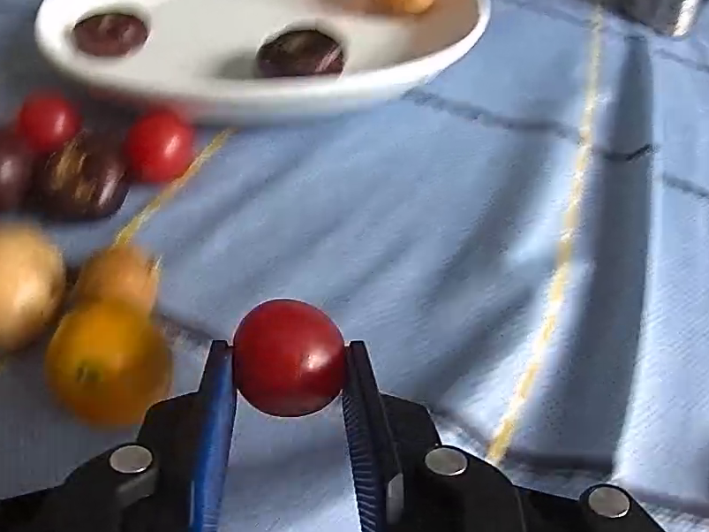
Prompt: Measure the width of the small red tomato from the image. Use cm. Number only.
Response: 2.4

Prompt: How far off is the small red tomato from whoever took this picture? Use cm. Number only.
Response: 10.9

